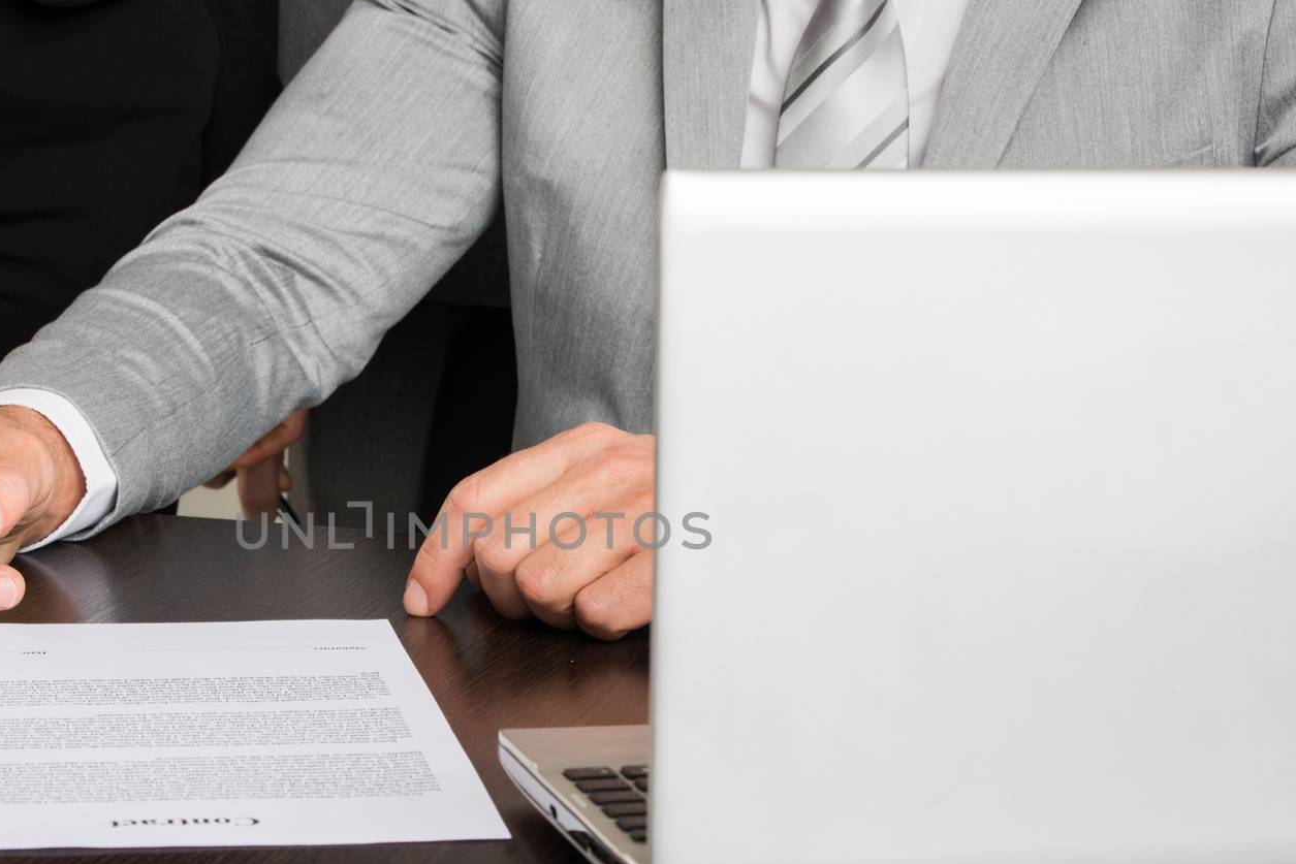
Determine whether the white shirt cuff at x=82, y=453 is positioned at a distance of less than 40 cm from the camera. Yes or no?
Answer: no
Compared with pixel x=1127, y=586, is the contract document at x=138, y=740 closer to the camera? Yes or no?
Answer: no
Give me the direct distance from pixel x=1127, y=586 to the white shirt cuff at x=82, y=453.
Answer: 490 mm
